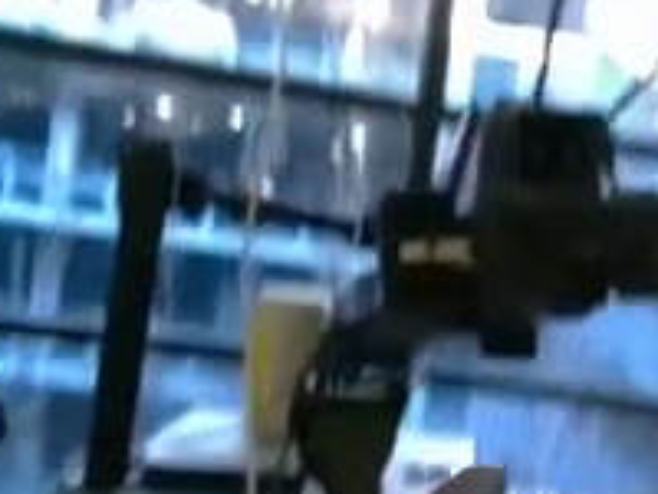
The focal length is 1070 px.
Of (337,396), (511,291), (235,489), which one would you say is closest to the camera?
(511,291)

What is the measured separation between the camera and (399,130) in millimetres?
3487

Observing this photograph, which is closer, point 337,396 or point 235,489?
point 337,396

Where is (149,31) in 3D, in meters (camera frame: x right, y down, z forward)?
(-0.510, -0.643, 3.494)

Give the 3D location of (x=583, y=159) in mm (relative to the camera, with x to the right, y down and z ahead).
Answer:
(136, -47, 561)

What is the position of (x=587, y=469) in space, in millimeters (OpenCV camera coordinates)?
(912, 792, 3681)

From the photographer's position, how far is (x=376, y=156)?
3.494m

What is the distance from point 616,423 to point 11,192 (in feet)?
6.846

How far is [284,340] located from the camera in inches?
60.55

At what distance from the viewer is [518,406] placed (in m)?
3.693

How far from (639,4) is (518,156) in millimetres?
3227

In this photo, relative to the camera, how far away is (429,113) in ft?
11.398

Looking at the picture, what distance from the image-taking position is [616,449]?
12.050 feet

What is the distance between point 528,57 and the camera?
357.1cm

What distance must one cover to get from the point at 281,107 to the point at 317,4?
1.100 feet

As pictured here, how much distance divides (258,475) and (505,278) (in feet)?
2.943

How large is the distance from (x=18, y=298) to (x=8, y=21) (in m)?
0.816

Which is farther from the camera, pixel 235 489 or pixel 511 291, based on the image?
pixel 235 489

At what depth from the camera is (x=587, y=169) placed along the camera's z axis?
22.09 inches

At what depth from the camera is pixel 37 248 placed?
3.521 meters

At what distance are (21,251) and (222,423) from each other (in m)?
2.136

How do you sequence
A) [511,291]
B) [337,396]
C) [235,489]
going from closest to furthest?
1. [511,291]
2. [337,396]
3. [235,489]
